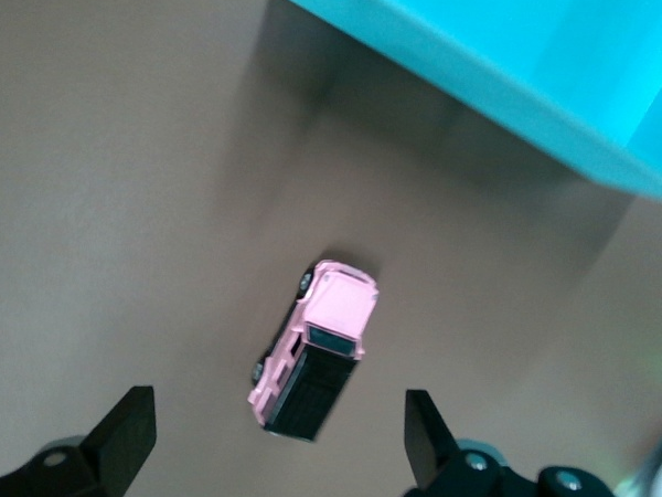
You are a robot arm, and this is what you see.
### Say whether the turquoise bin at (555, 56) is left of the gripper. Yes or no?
no

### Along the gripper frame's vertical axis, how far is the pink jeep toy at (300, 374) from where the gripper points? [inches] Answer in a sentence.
For the arm to point straight at the pink jeep toy at (300, 374), its up/down shift in the gripper frame is 2 in down.

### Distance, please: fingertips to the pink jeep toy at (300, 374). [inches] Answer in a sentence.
Distance from the claw tips to the pink jeep toy at (300, 374) is estimated at 5 in.

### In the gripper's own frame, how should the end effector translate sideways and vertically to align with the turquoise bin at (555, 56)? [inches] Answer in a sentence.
The in-plane displacement from the gripper axis to the turquoise bin at (555, 56) amounts to 8 in right and 7 in up.

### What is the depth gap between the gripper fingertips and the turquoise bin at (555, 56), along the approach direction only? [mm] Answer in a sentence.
Along where the gripper points, the separation between its tips and the turquoise bin at (555, 56) is 172 mm.

